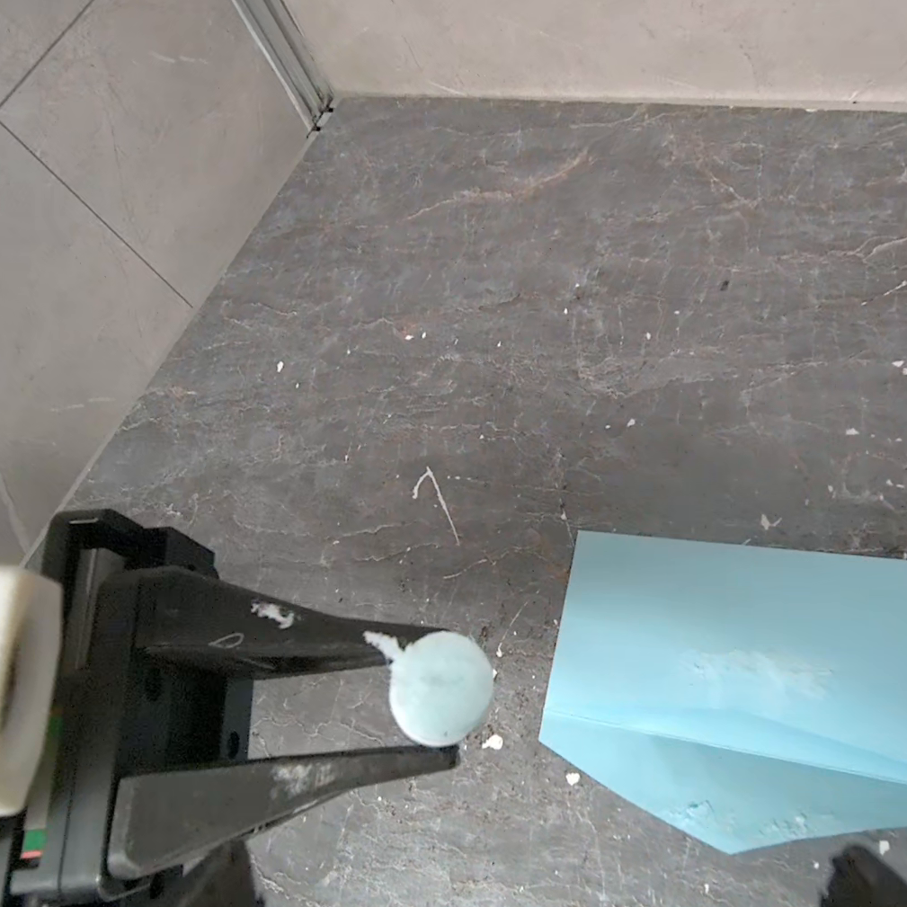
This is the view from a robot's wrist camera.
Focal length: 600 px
Measure the sideways offset of the light blue envelope from the jaws.
Answer: Right by 12.3 cm
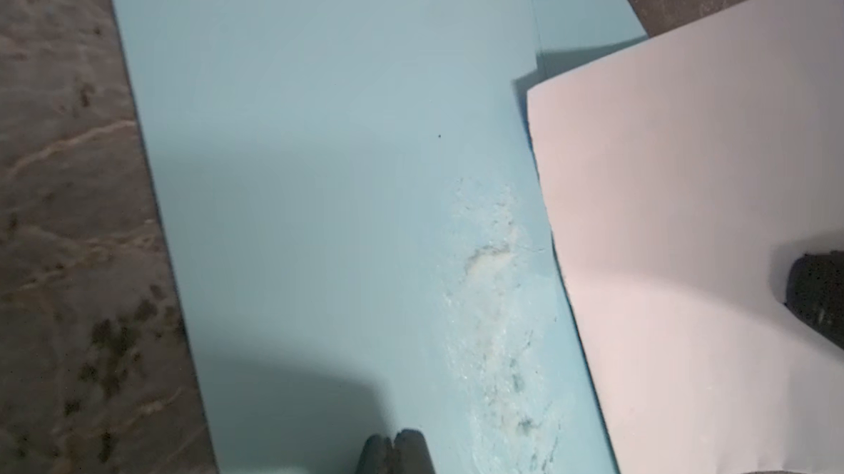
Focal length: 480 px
Measure the sideways offset of the white sheet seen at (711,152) from the jaws.
Answer: Right by 8.5 cm
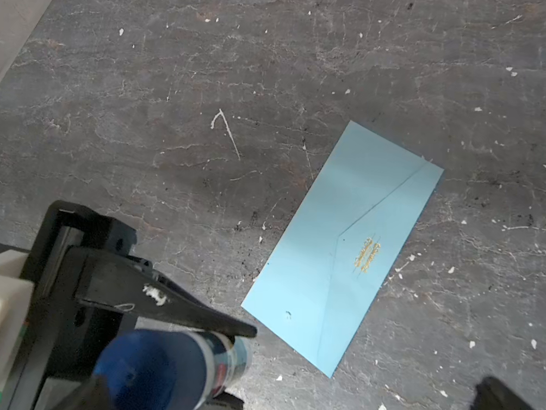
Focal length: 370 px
Measure the sideways offset of the plain light blue paper envelope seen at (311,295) from the jaws.
Answer: Right by 2.0 cm
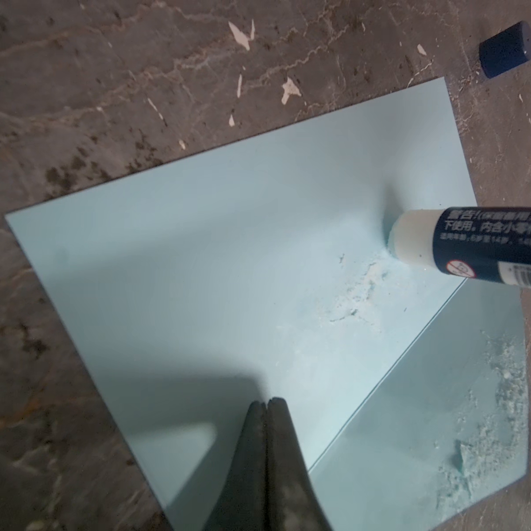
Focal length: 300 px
Measure the sideways offset of the light blue envelope seen at (228,288) from the jaws.
Answer: Left by 1.2 cm
